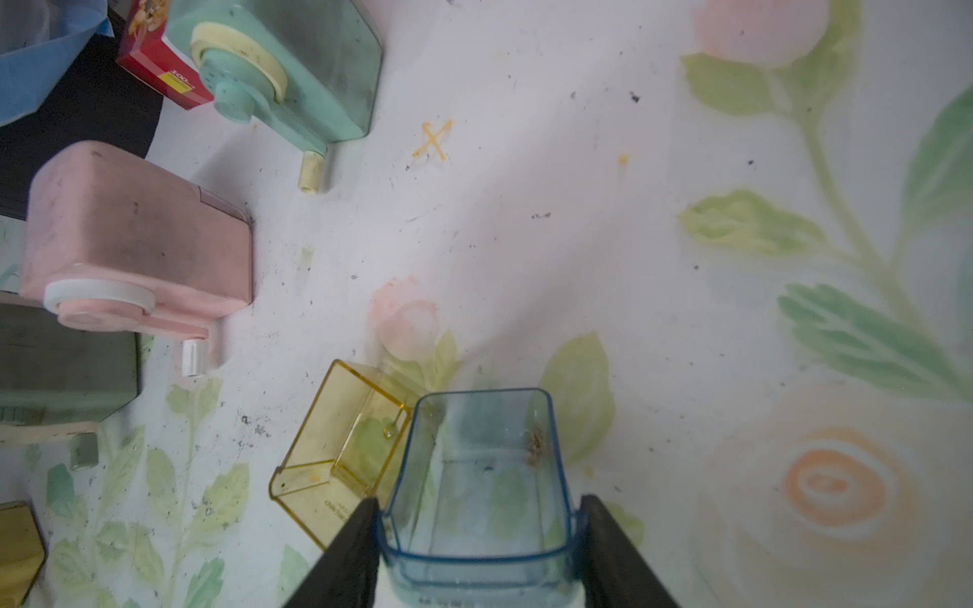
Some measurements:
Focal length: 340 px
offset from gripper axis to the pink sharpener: Left: 157 mm / up: 45 mm.
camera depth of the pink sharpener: 157 mm.
